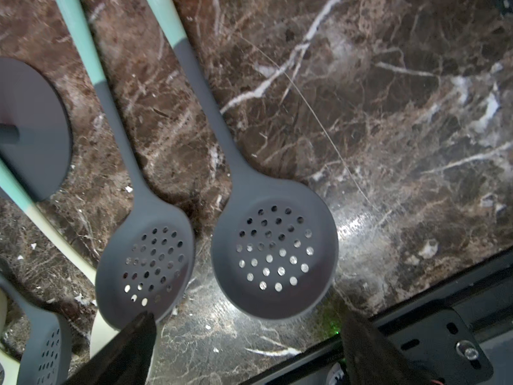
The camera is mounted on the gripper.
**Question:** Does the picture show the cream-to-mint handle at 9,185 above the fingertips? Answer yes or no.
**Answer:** Yes.

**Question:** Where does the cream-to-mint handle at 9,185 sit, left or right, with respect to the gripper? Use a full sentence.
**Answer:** Aligning the TCP with the cream-to-mint handle at 9,185 requires a shift to the left.

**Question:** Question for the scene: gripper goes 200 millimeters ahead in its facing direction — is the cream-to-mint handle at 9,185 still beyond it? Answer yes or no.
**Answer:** no

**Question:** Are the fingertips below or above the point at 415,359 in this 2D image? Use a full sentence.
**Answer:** The fingertips appear above the point at 415,359 in the 2D image.

